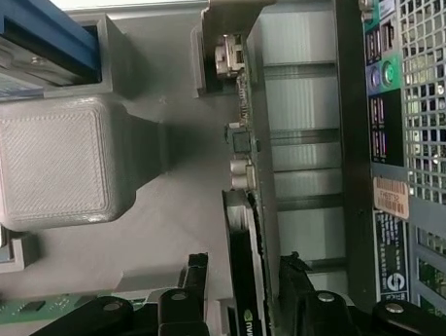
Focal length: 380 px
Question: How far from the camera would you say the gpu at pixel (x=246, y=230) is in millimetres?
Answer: 151

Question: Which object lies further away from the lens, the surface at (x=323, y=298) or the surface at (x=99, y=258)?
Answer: surface at (x=99, y=258)

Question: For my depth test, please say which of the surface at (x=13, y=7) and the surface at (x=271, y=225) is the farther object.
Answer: surface at (x=271, y=225)

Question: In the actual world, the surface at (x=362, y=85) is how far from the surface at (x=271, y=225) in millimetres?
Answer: 96

